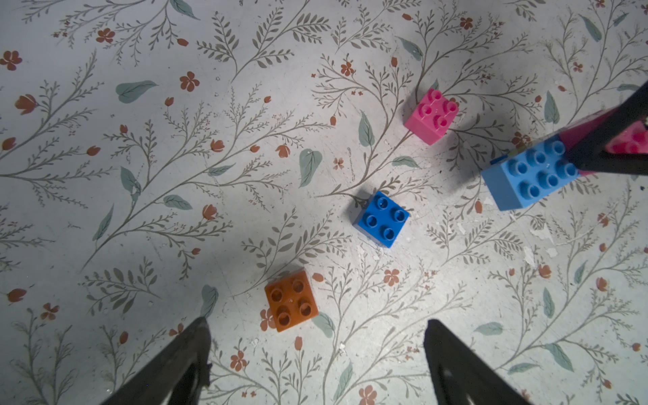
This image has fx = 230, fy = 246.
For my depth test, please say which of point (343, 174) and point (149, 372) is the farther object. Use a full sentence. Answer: Between point (343, 174) and point (149, 372), the greater distance from the camera belongs to point (343, 174).
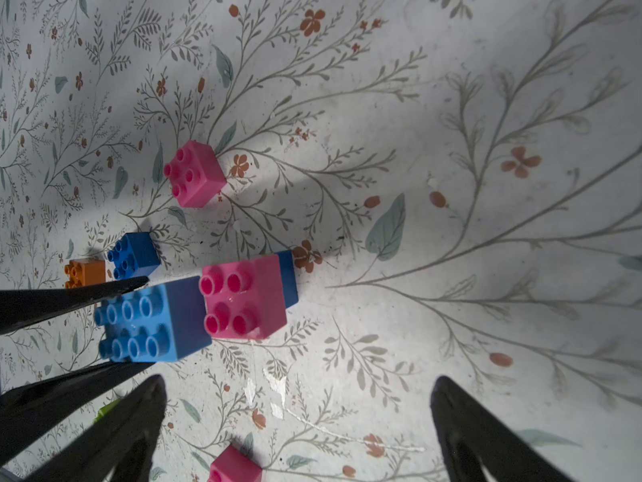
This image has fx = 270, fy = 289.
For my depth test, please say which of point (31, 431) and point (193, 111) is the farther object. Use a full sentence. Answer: Between point (31, 431) and point (193, 111), the greater distance from the camera belongs to point (193, 111).
